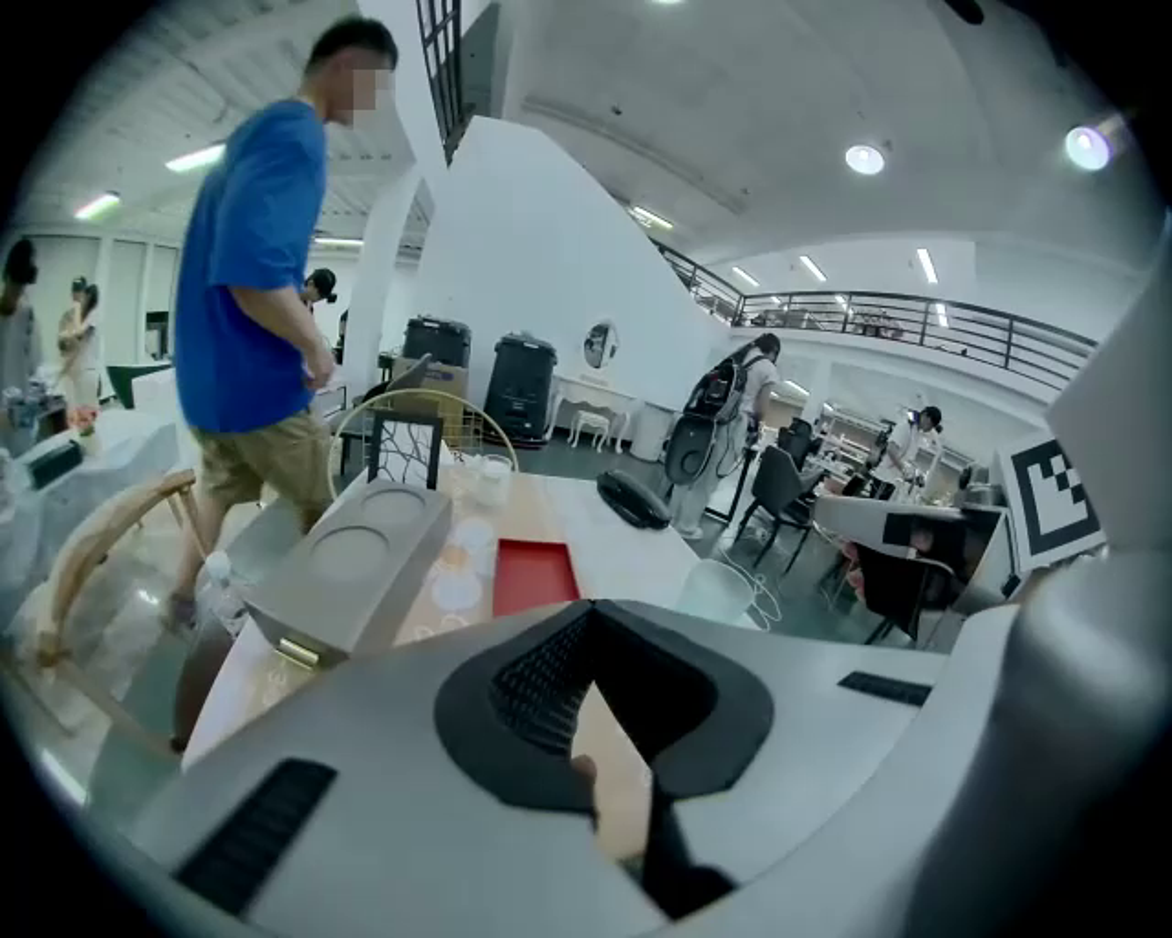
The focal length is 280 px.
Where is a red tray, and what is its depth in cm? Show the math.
Location: (537, 578)
Endpoints: (495, 578), (574, 578)
Span in the image = 574 - 495 = 79 px
Real span: about 10.3 cm
Depth = focal length * real span / span in the image = 280 * 10.3 / 79 = 36.5 cm
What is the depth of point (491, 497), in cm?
45.9
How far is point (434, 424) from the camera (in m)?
0.403
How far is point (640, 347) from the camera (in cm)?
335.2
